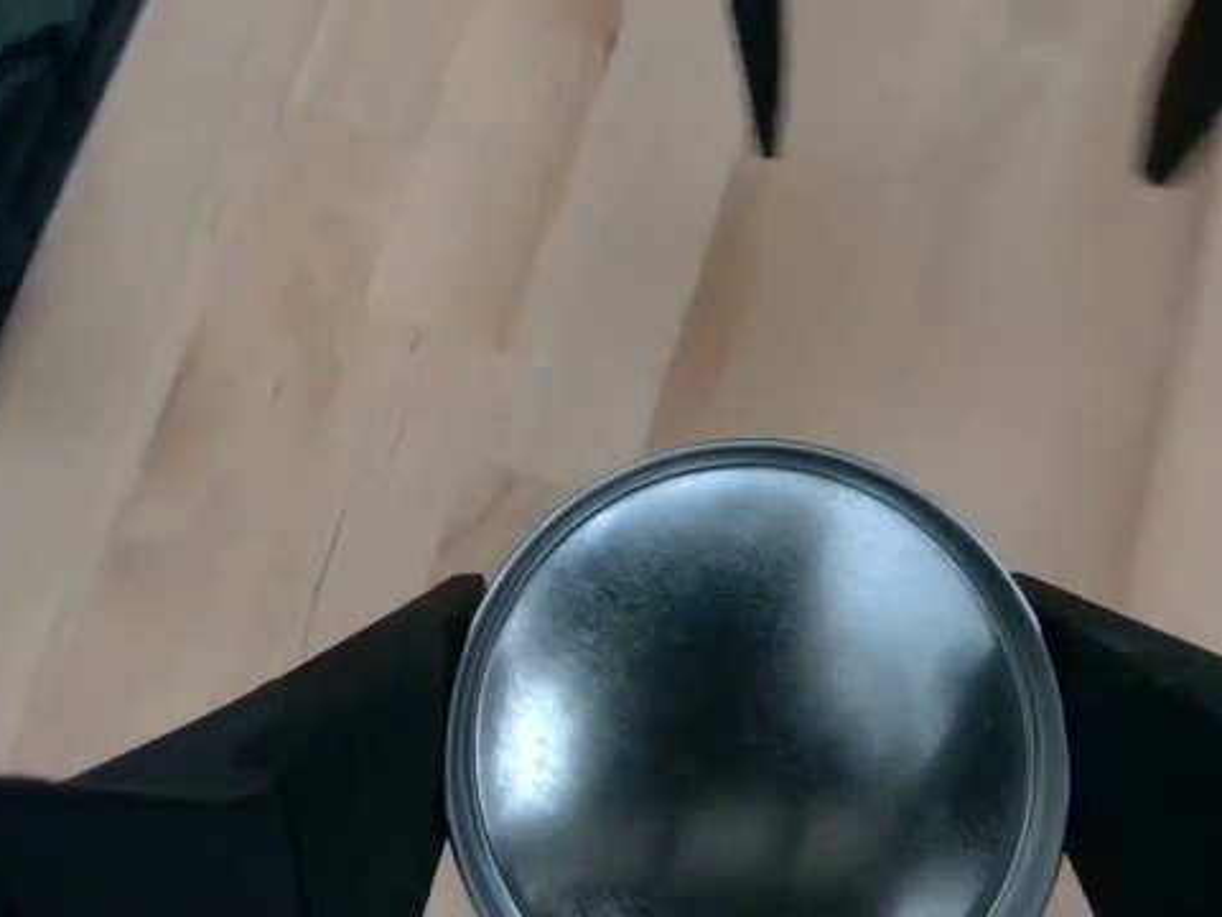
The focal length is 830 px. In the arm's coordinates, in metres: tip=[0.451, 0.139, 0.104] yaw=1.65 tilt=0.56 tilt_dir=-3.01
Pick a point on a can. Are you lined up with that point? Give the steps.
Can: pixel (757, 722)
Where the gripper would land: (752, 606)
Error right in the picture ≈ 0.000 m
Error up in the picture ≈ -0.013 m
Picture right, in the arm's axes = (cos(yaw), sin(yaw)) = (cos(1.65), sin(1.65)) = (-0.079, 0.997)
Picture up, in the arm's axes = (-sin(yaw), cos(yaw)) = (-0.997, -0.079)
Move = error right * picture right + error up * picture up = 0.000 * (-0.079, 0.997) + (-0.013) * (-0.997, -0.079) = (0.013, 0.001) m
New position = tip + move = (0.451, 0.139) + (0.013, 0.001) = (0.464, 0.140) m
Length of the move = sqrt(0.013^2 + 0.001^2) = 0.013 m
Lined up (within 0.02 m)? 0.013 < 0.02, so yes
